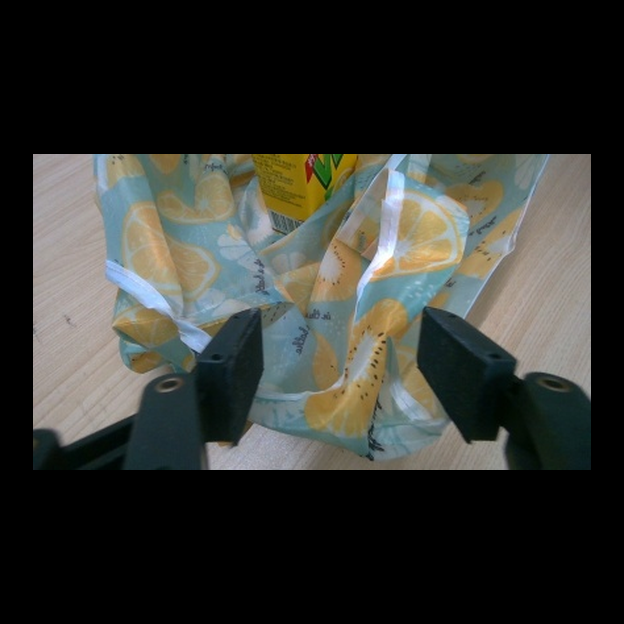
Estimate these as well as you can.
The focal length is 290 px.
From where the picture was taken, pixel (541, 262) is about 18.8 cm away.
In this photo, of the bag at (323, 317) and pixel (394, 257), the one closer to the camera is pixel (394, 257).
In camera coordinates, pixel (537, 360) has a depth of 15.8 cm.
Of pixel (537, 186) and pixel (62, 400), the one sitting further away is pixel (537, 186).
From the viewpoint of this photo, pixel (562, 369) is 15.4 cm away.
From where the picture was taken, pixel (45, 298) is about 21.5 cm away.
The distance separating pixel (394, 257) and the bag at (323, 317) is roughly 6.4 cm.
